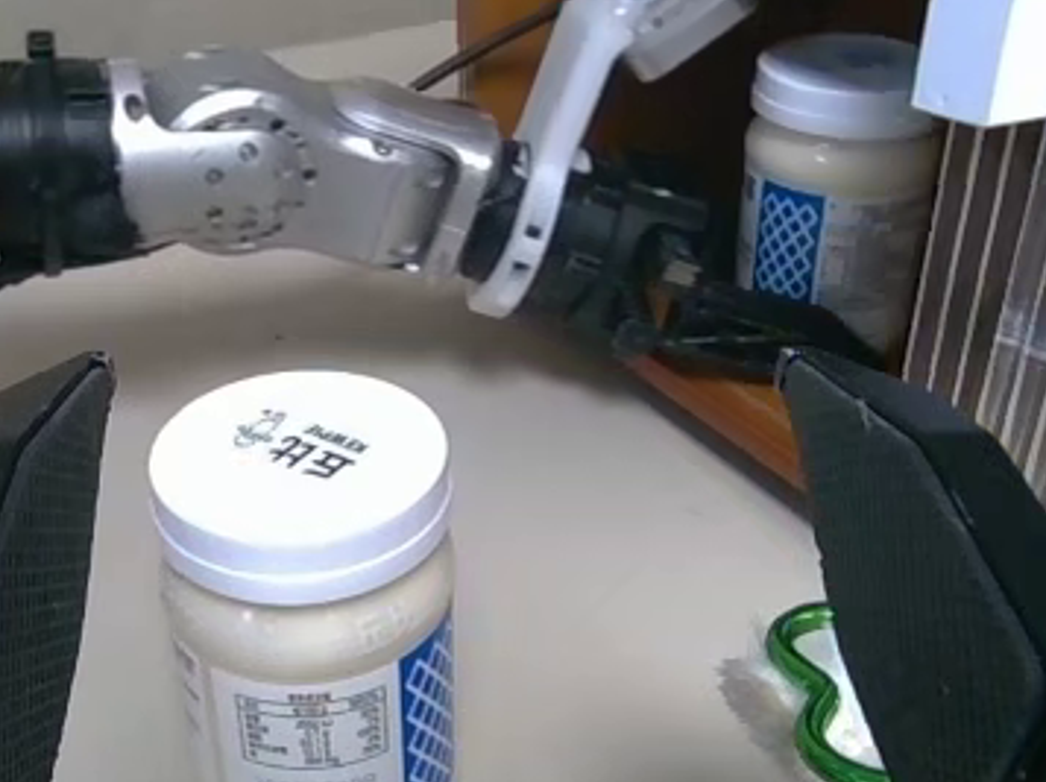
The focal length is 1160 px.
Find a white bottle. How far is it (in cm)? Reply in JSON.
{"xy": [300, 484], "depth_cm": 19.9}
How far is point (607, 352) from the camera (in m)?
0.391
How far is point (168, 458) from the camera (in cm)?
20.8
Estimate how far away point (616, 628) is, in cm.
27.9
